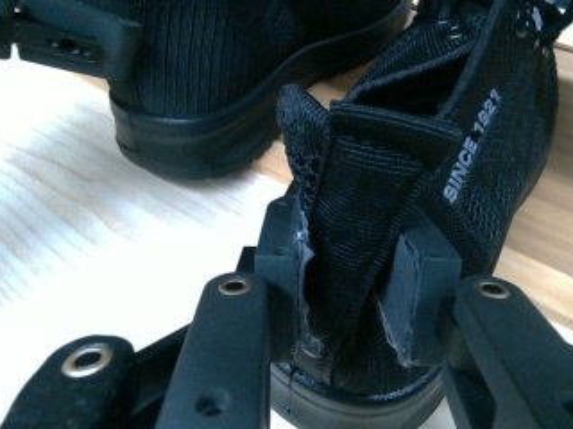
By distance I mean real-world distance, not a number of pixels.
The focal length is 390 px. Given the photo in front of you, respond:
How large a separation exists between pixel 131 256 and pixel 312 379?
0.468ft

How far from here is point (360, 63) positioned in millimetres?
275

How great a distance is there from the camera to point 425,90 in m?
0.102

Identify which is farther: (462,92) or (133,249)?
(133,249)

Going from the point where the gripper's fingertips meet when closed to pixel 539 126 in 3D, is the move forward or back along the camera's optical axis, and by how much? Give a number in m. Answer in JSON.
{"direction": "forward", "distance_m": 0.043}

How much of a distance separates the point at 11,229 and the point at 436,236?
0.797 feet

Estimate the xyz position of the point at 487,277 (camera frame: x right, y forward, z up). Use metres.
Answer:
(0.040, 0.074, -0.013)

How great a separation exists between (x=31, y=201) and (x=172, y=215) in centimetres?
9.2

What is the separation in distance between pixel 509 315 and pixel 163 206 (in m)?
0.197

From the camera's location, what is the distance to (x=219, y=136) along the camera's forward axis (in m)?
0.198

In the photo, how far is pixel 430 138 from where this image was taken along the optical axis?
0.069 m

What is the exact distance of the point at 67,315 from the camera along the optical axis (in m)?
0.198

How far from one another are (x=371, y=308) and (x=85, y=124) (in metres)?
0.258

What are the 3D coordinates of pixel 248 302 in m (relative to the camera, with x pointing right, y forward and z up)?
(-0.007, 0.069, -0.016)

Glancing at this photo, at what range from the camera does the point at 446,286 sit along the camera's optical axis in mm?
75

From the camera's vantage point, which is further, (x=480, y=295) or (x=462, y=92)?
(x=462, y=92)

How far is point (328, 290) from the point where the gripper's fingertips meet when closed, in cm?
2.7

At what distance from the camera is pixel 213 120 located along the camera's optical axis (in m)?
0.193

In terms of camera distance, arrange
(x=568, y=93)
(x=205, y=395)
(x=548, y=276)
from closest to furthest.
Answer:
(x=205, y=395)
(x=548, y=276)
(x=568, y=93)

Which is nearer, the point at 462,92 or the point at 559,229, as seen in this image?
the point at 462,92

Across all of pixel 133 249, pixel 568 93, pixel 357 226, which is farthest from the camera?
pixel 568 93

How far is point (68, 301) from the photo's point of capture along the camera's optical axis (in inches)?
7.96

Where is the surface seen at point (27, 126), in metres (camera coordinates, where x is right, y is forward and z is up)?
(-0.181, 0.282, 0.062)

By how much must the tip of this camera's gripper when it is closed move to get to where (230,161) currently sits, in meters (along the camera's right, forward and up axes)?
(-0.045, 0.097, 0.034)

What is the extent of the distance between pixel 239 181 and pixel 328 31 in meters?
0.107

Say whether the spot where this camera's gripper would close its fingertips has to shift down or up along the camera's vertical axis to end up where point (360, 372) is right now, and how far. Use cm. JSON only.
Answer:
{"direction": "down", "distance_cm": 3.2}

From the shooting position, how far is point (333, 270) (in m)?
0.086
